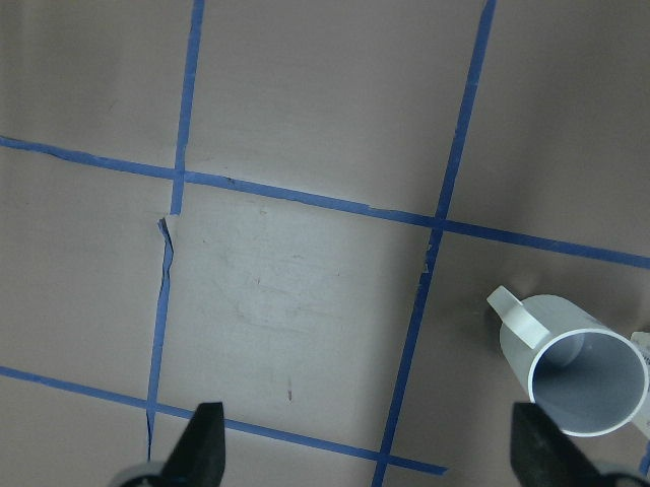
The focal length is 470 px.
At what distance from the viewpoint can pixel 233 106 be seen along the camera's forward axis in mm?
419

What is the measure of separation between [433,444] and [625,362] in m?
0.194

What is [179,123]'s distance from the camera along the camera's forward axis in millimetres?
426

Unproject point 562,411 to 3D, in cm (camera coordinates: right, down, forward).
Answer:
(18.3, 13.0, 36.8)

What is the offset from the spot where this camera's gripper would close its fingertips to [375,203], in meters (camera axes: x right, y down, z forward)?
(0.030, -0.095, 0.262)

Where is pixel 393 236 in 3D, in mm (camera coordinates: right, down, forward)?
(60, -8, 426)

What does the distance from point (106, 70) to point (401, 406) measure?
1.364 feet

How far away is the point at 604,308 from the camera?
0.420m

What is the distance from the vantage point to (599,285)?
1.367 ft

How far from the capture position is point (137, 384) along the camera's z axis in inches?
18.87

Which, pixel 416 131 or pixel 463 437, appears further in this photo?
pixel 463 437

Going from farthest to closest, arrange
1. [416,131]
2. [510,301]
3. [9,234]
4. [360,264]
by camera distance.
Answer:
[9,234] > [360,264] > [416,131] > [510,301]

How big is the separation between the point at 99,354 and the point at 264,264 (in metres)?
0.199

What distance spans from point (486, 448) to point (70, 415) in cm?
42.6

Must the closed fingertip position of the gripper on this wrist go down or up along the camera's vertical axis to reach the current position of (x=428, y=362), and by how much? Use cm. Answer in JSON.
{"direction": "down", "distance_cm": 5.3}

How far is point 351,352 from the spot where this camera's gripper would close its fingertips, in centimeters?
29.4

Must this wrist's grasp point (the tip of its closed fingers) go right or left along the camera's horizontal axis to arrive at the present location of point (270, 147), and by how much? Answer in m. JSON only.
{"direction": "left", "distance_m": 0.064}

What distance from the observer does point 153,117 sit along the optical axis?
0.428 metres

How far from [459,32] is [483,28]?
2.0 centimetres

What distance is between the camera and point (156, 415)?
484mm

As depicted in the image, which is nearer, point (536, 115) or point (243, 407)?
point (536, 115)

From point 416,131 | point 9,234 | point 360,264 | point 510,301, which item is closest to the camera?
point 510,301

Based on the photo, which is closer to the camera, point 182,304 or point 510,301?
point 510,301

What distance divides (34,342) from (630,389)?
0.542m

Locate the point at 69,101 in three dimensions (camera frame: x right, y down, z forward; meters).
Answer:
(-0.238, -0.132, 0.433)

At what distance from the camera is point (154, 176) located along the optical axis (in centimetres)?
43.8

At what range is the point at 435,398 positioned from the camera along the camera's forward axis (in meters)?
0.451
